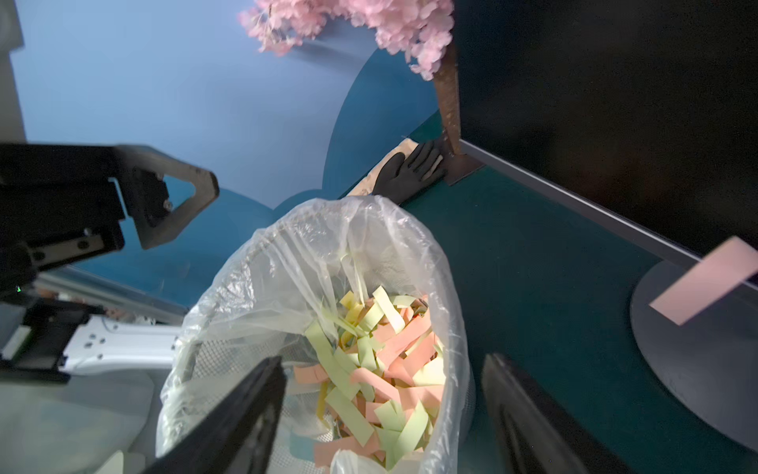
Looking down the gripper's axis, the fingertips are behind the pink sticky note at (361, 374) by 15.1 centimeters.
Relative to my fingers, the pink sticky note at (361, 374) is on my left.
